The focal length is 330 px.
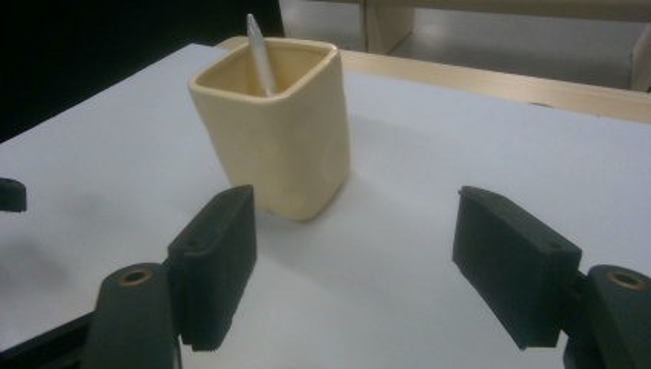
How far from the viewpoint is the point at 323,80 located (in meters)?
0.208

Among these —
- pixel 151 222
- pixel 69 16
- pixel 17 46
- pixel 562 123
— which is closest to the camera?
pixel 151 222

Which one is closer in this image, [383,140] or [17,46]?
[383,140]

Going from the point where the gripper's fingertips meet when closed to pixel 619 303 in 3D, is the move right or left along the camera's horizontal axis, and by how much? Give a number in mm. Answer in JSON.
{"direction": "right", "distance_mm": 42}

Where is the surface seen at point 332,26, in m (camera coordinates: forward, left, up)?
(2.299, -0.057, 1.098)

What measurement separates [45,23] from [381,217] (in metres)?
0.768

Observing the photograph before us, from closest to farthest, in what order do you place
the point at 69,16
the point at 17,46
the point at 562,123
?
the point at 562,123 < the point at 17,46 < the point at 69,16

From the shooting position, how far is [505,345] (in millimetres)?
183

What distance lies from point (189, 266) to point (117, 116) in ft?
1.464

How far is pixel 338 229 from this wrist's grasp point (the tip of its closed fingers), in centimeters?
14.3

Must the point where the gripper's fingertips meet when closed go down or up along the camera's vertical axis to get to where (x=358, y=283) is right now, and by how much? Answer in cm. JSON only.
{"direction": "down", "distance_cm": 5.6}

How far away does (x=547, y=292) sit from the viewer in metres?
0.069

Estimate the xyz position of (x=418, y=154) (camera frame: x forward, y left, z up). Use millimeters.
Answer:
(302, -86, 28)

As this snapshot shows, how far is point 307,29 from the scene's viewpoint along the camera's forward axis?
7.636 ft

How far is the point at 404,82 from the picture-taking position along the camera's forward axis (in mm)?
397

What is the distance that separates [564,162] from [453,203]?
106 mm

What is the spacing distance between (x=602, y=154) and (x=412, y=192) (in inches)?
6.44

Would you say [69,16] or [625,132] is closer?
[625,132]

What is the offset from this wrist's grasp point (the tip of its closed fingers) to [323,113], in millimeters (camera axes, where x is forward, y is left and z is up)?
(105, 10, 55)

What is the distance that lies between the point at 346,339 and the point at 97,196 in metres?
0.273

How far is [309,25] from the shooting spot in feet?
7.839

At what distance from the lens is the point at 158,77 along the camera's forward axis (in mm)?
496

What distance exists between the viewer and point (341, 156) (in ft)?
0.843

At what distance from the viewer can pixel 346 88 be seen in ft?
1.318

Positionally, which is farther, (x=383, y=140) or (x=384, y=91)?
(x=384, y=91)

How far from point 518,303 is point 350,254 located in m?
0.165

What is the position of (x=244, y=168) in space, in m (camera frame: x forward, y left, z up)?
(0.235, 0.056, 0.012)
